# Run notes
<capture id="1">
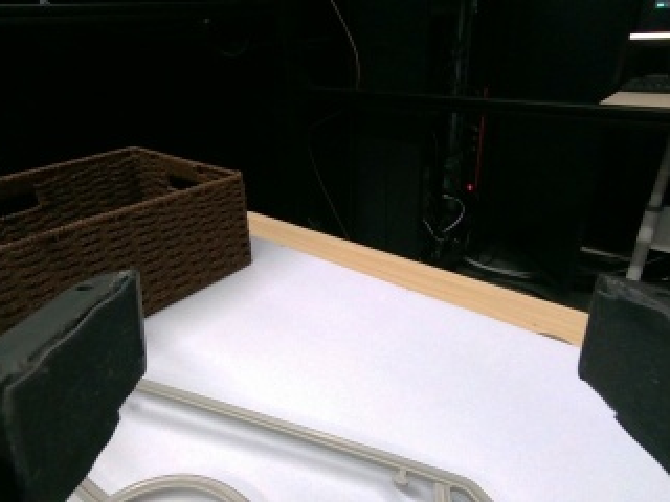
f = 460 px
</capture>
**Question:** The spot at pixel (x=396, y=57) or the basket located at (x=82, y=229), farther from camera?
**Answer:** spot at pixel (x=396, y=57)

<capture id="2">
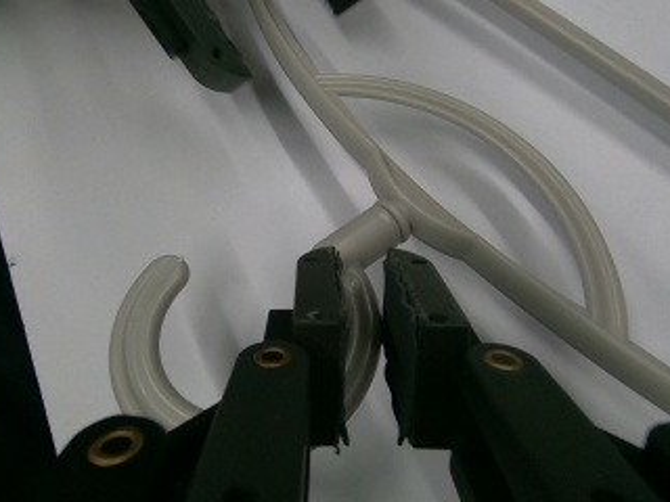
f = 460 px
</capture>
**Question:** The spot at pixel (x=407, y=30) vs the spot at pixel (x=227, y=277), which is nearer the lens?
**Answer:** spot at pixel (x=227, y=277)

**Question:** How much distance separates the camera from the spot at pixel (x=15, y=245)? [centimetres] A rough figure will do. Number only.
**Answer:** 17

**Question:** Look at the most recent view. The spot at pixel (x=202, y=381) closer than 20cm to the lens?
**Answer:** yes

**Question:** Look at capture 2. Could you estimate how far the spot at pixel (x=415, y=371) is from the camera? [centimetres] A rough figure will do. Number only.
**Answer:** 7

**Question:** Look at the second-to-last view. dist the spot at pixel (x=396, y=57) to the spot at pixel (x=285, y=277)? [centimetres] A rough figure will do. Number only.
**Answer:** 105

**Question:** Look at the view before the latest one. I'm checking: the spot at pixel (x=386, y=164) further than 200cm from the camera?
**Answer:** no

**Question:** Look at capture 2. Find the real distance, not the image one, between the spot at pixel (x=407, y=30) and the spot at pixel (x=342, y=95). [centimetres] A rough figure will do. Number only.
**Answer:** 5

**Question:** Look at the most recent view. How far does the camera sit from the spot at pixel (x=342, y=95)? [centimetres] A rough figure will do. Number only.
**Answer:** 17

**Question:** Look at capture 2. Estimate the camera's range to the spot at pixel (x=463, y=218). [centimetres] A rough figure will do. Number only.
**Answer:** 15

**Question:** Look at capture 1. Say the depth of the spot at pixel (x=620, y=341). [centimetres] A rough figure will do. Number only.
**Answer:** 8

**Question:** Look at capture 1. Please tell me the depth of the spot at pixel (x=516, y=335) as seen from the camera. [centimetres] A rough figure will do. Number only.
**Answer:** 43

